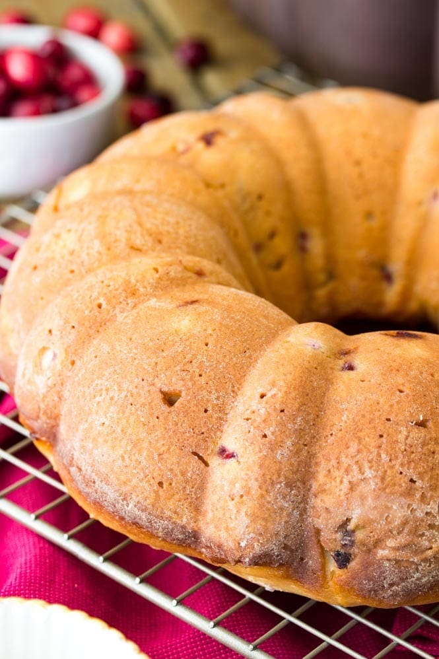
How wide should I open the fingers to get around the red cranberry at column 25, row 69? 1.3 centimetres.
depth from camera for the fresh cranberry at column 145, row 109 55.0 centimetres.
Distance of the red cranberry at column 25, row 69 from the lens? 51.8 centimetres.
